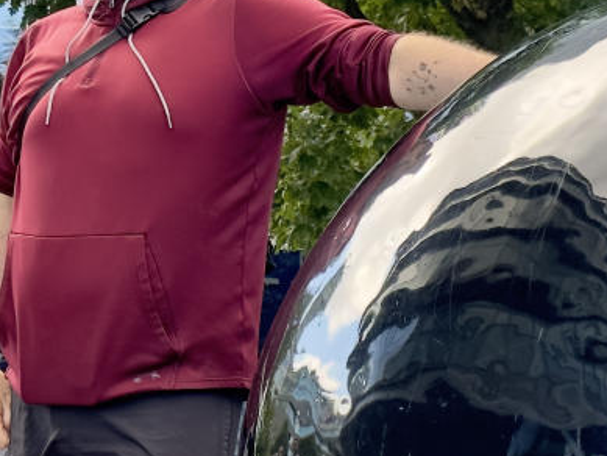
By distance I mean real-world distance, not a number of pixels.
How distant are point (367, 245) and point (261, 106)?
0.97 metres

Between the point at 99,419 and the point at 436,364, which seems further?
the point at 99,419

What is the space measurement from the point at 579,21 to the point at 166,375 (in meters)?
1.12

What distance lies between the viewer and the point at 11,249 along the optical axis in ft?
12.9

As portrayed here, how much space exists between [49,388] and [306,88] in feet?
2.47

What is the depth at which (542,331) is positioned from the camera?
8.39 feet

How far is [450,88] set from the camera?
11.4ft

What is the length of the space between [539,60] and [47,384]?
1296 mm

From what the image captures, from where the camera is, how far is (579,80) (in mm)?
2823

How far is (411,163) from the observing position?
294cm

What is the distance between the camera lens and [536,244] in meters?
2.64

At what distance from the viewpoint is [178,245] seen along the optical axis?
3.72 meters

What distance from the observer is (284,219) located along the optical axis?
17.9 meters

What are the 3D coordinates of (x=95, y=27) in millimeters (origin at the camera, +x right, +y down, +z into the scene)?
(-420, -405, 4003)

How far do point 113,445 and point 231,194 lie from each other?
1.74 ft

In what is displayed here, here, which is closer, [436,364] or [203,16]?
[436,364]

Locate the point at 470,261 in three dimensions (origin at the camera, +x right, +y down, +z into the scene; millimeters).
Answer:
(223, 46, 2682)

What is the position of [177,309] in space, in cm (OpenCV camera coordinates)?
(-24, 15, 372)

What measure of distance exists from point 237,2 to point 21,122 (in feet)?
1.82

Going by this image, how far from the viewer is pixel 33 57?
411 cm
